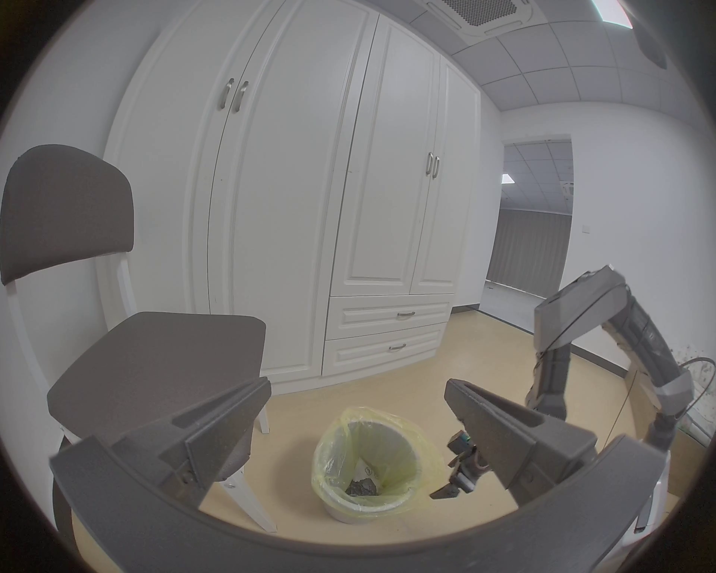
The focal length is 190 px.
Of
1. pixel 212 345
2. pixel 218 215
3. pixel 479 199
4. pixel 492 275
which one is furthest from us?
pixel 492 275

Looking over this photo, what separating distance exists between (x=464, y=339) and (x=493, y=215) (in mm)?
1674

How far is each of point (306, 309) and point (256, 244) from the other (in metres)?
0.276

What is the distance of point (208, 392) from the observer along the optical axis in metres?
0.208

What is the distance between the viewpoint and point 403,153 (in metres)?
0.661

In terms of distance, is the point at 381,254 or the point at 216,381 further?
the point at 381,254

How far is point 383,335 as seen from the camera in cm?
88.8

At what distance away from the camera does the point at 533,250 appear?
4620 mm

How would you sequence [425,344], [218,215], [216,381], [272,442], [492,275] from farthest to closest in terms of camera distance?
[492,275]
[425,344]
[272,442]
[218,215]
[216,381]

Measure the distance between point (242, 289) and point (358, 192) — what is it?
1.629ft

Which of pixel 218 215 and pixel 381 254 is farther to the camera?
pixel 381 254

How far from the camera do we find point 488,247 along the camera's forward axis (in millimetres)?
2166

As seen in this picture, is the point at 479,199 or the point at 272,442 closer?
the point at 272,442

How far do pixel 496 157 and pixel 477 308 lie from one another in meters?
2.055

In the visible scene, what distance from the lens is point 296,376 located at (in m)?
0.727

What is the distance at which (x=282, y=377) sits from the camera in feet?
2.284

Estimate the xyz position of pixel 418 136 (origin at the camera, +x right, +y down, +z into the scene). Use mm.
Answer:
(259, -636, 666)

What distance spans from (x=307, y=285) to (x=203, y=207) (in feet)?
1.301

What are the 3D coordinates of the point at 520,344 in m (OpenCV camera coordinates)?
(1.593, 0.552, 1.491)

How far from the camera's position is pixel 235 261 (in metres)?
0.511

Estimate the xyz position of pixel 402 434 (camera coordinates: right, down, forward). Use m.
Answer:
(0.110, 0.356, 0.392)

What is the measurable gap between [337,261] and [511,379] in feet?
4.270

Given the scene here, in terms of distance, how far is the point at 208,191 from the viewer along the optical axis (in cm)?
41.7
